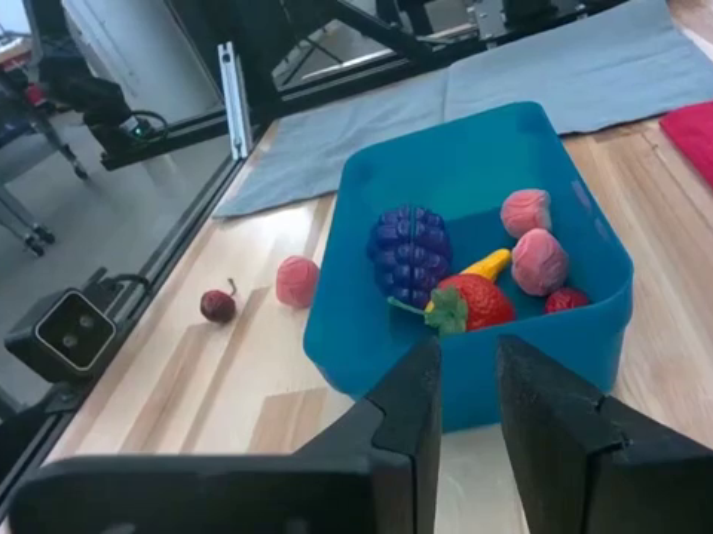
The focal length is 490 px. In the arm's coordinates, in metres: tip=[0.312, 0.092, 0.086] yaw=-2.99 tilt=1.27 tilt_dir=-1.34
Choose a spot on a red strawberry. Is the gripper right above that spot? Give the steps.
Red strawberry: pixel (566, 294)
Spot straight below the gripper: below the picture
Offset right in the picture ≈ 0.037 m
Offset up in the picture ≈ 0.099 m
Picture right, in the arm's axes = (cos(yaw), sin(yaw)) = (cos(-2.99), sin(-2.99)) = (-0.989, -0.151)
Picture up, in the arm's axes = (-sin(yaw), cos(yaw)) = (0.151, -0.989)
Move = offset right × picture right + offset up × picture up = 0.037 × (-0.989, -0.151) + 0.099 × (0.151, -0.989) = (-0.022, -0.103) m
Target = tip + move = (0.312, 0.092) + (-0.022, -0.103) = (0.290, -0.011) m
Length of the move = √((-0.022)² + (-0.103)²) = 0.105 m
Lined up (within 0.02 m)? 0.105 ≥ 0.02, so no
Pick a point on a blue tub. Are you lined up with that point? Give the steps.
Blue tub: pixel (452, 168)
Spot straight below the gripper: below the picture
Offset right in the picture ≈ -0.007 m
Offset up in the picture ≈ 0.219 m
Picture right, in the arm's axes = (cos(yaw), sin(yaw)) = (cos(-2.99), sin(-2.99)) = (-0.989, -0.151)
Picture up, in the arm's axes = (-sin(yaw), cos(yaw)) = (0.151, -0.989)
Move = offset right × picture right + offset up × picture up = -0.007 × (-0.989, -0.151) + 0.219 × (0.151, -0.989) = (0.040, -0.216) m
Target = tip + move = (0.312, 0.092) + (0.040, -0.216) = (0.352, -0.124) m
Length of the move = √(0.040² + (-0.216)²) = 0.220 m
Lined up (within 0.02 m)? 0.220 ≥ 0.02, so no
